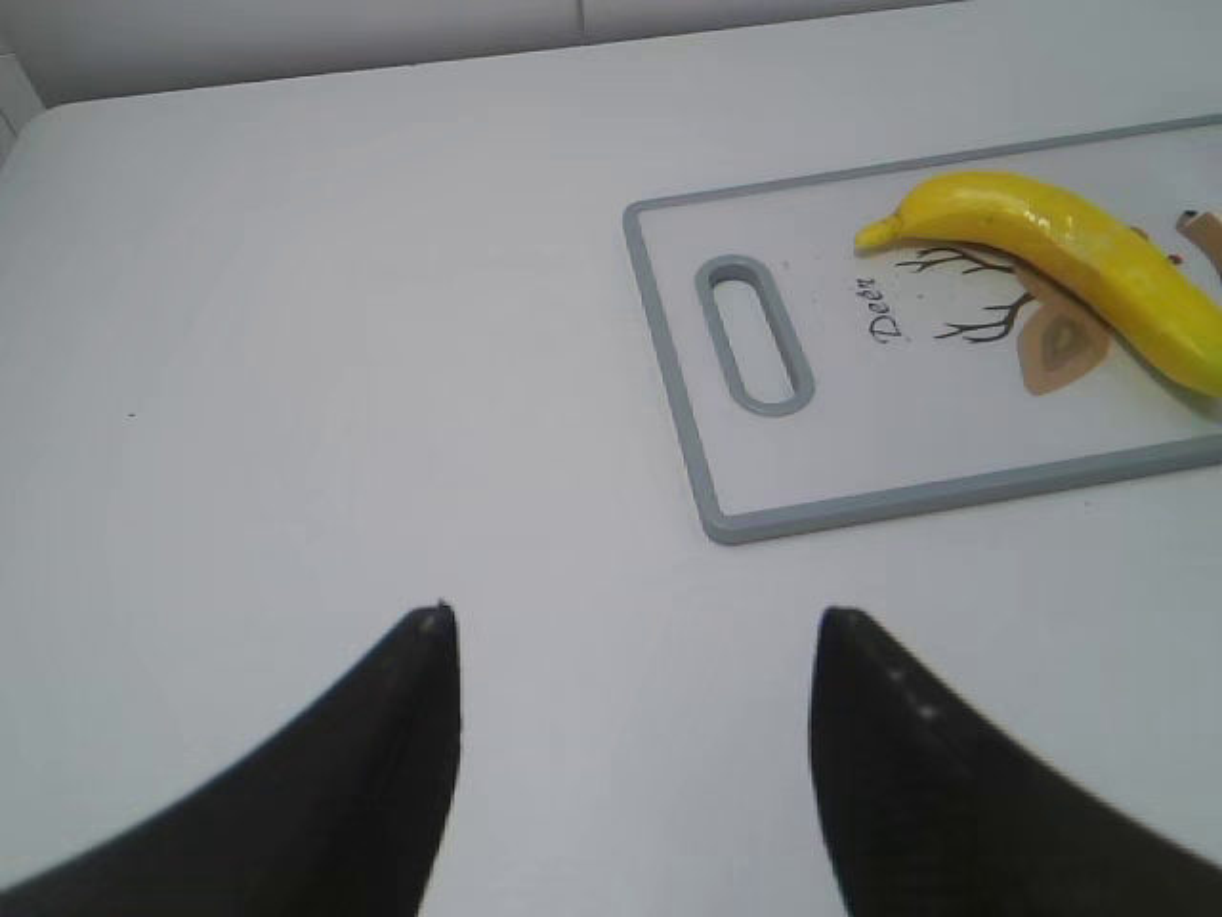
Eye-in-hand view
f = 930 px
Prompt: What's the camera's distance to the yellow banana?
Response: 42.4 centimeters

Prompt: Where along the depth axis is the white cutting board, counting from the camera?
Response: 41.7 centimeters

